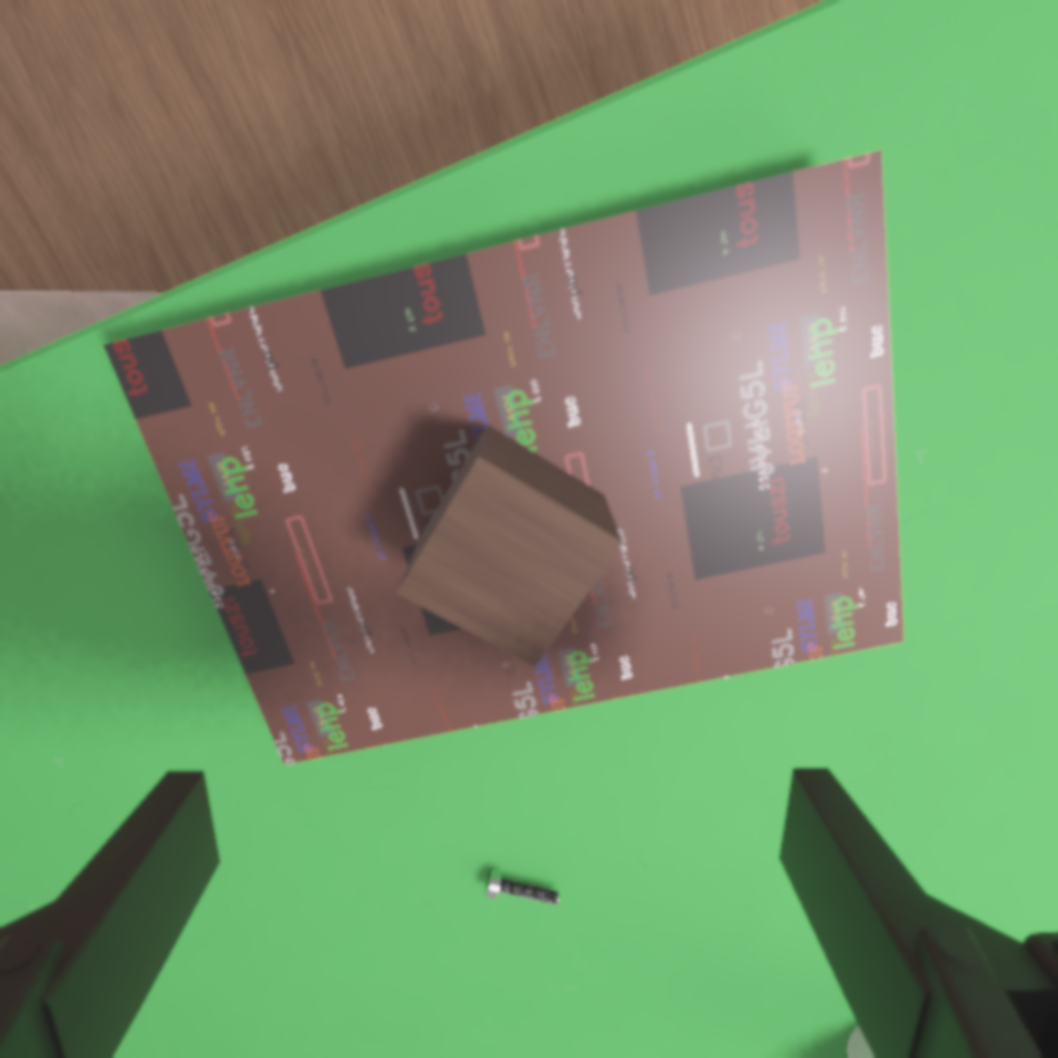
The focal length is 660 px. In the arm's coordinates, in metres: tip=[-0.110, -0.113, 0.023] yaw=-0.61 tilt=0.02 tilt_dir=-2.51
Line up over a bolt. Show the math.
Bolt: at (518, 888)
Spot straight below the gripper: (509, 632)
Error right in the image: about 0.002 m
Error up in the image: about -0.111 m
Image right, in the arm's axes = (cos(yaw), sin(yaw)) = (cos(-0.61), sin(-0.61)) = (0.820, -0.573)
Image up, in the arm's axes = (-sin(yaw), cos(yaw)) = (0.573, 0.820)
Move = error right * image right + error up * image up = 0.002 * (0.820, -0.573) + (-0.111) * (0.573, 0.820) = (-0.062, -0.092) m
New position = tip + move = (-0.110, -0.113) + (-0.062, -0.092) = (-0.172, -0.205) m
Length of the move = sqrt((-0.062)^2 + (-0.092)^2) = 0.111 m
Lined up before moving (within 0.02 m)? 0.111 >= 0.02, so no
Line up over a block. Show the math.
Block: at (512, 548)
Spot straight below the gripper: (509, 632)
Error right in the image: about 0.002 m
Error up in the image: about 0.038 m
Image right, in the arm's axes = (cos(yaw), sin(yaw)) = (cos(-0.61), sin(-0.61)) = (0.820, -0.573)
Image up, in the arm's axes = (-sin(yaw), cos(yaw)) = (0.573, 0.820)
Move = error right * image right + error up * image up = 0.002 * (0.820, -0.573) + 0.038 * (0.573, 0.820) = (0.023, 0.030) m
New position = tip + move = (-0.110, -0.113) + (0.023, 0.030) = (-0.087, -0.083) m
Length of the move = sqrt(0.023^2 + 0.030^2) = 0.038 m
Lined up before moving (within 0.02 m)? 0.038 >= 0.02, so no
